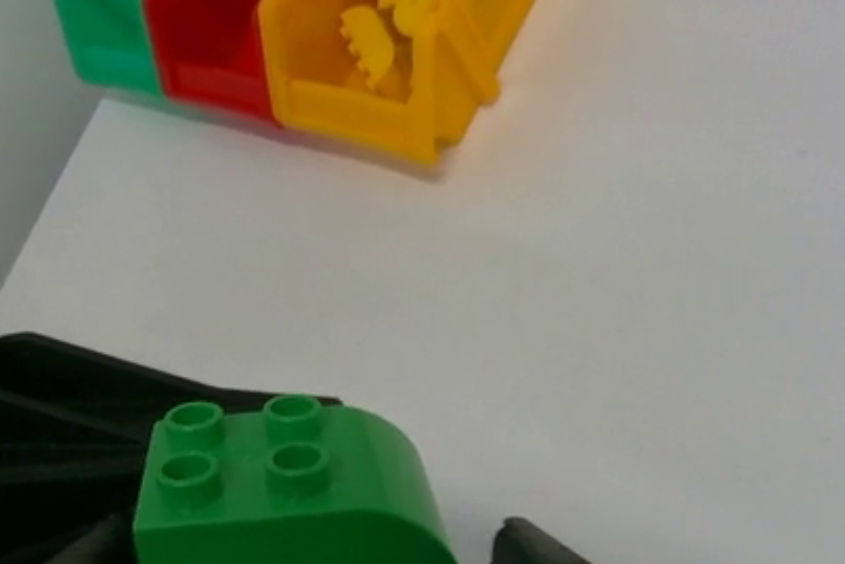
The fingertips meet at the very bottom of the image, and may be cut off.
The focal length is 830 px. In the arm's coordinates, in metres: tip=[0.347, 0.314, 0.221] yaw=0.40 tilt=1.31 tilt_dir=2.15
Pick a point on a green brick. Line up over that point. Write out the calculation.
Green brick: pixel (286, 516)
Where the gripper would land: (315, 537)
Error right in the image ≈ 0.014 m, after correcting for the viewing angle (in raw pixels, the point is left of the landing spot)
Error up in the image ≈ -0.006 m, after correcting for the viewing angle (in raw pixels, the point is above the landing spot)
Image right, in the arm's axes = (cos(yaw), sin(yaw)) = (cos(0.40), sin(0.40)) = (0.921, 0.389)
Image up, in the arm's axes = (-sin(yaw), cos(yaw)) = (-0.389, 0.921)
Move = error right × image right + error up × image up = 0.014 × (0.921, 0.389) + (-0.006) × (-0.389, 0.921) = (0.015, 0.000) m
Target = tip + move = (0.347, 0.314) + (0.015, 0.000) = (0.362, 0.314) m
Length of the move = √(0.015² + 0.000²) = 0.015 m
Lined up before moving (within 0.02 m)? 0.015 < 0.02, so yes
